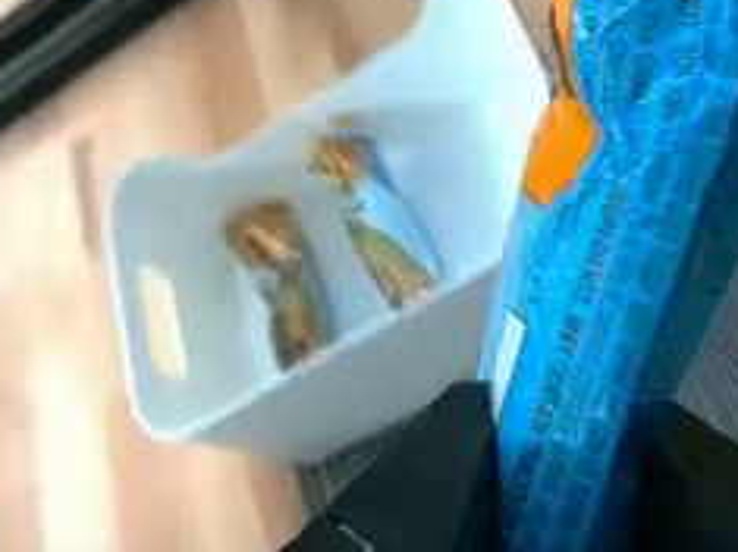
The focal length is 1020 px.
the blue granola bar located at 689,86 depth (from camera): 0.076 meters
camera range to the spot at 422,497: 0.078 meters
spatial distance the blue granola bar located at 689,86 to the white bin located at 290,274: 0.382 meters
